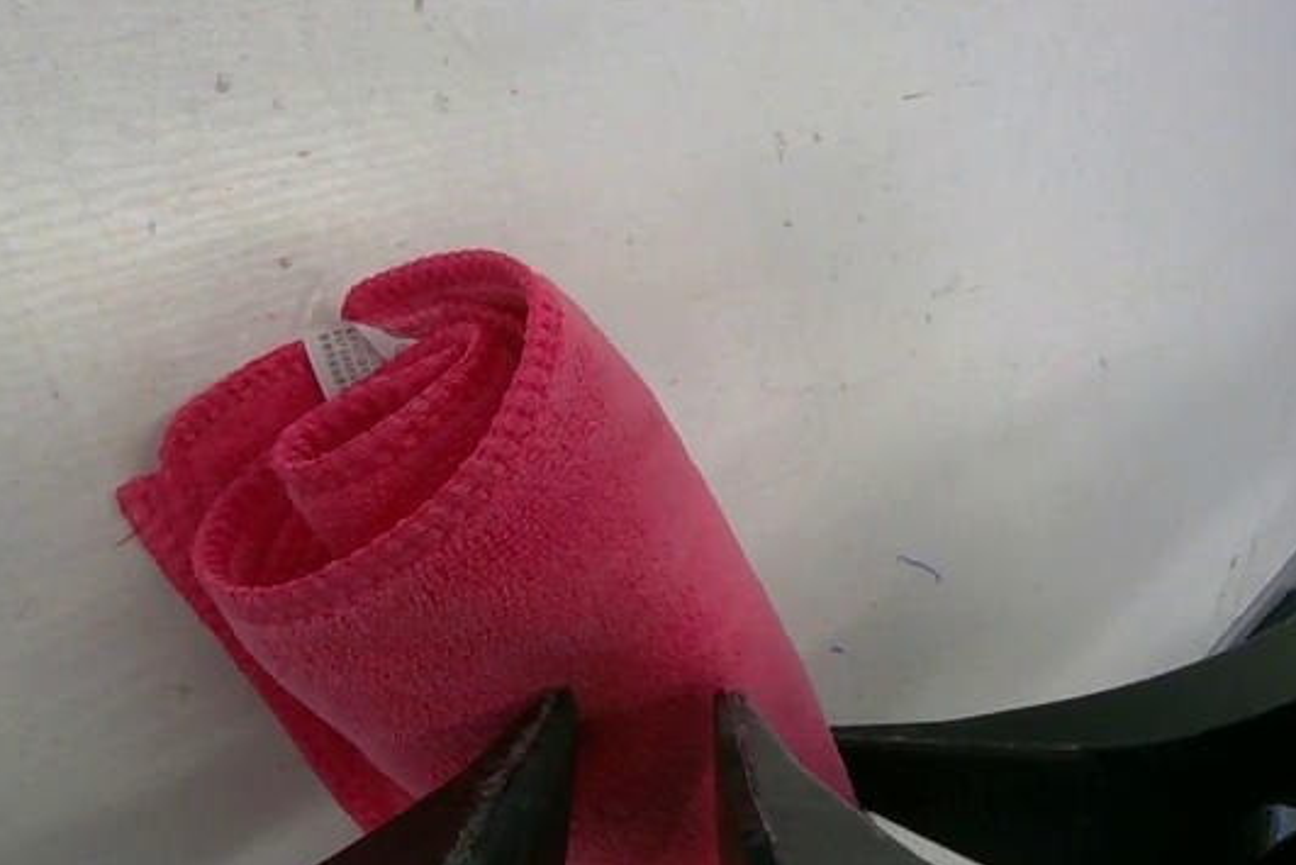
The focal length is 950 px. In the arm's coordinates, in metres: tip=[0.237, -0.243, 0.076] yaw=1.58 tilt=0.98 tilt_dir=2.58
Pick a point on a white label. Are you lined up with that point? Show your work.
White label: pixel (349, 354)
Going straight down, the gripper lands at: (645, 703)
Offset right in the image: about -0.026 m
Offset up in the image: about 0.056 m
Image right, in the arm's axes = (cos(yaw), sin(yaw)) = (cos(1.58), sin(1.58)) = (-0.009, 1.000)
Image up, in the arm's axes = (-sin(yaw), cos(yaw)) = (-1.000, -0.009)
Move = offset right * image right + offset up * image up = -0.026 * (-0.009, 1.000) + 0.056 * (-1.000, -0.009) = (-0.056, -0.027) m
Goal = tip + move = (0.237, -0.243) + (-0.056, -0.027) = (0.181, -0.270) m
Length of the move = sqrt((-0.056)^2 + (-0.027)^2) = 0.062 m
Lined up (within 0.02 m)? 0.062 >= 0.02, so no
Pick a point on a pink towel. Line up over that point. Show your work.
Pink towel: pixel (464, 537)
Going straight down, the gripper lands at: (645, 703)
Offset right in the image: about -0.031 m
Offset up in the image: about 0.027 m
Image right, in the arm's axes = (cos(yaw), sin(yaw)) = (cos(1.58), sin(1.58)) = (-0.009, 1.000)
Image up, in the arm's axes = (-sin(yaw), cos(yaw)) = (-1.000, -0.009)
Move = offset right * image right + offset up * image up = -0.031 * (-0.009, 1.000) + 0.027 * (-1.000, -0.009) = (-0.027, -0.031) m
Goal = tip + move = (0.237, -0.243) + (-0.027, -0.031) = (0.210, -0.274) m
Length of the move = sqrt((-0.027)^2 + (-0.031)^2) = 0.041 m
Lined up before the move (within 0.02 m)? 0.041 >= 0.02, so no
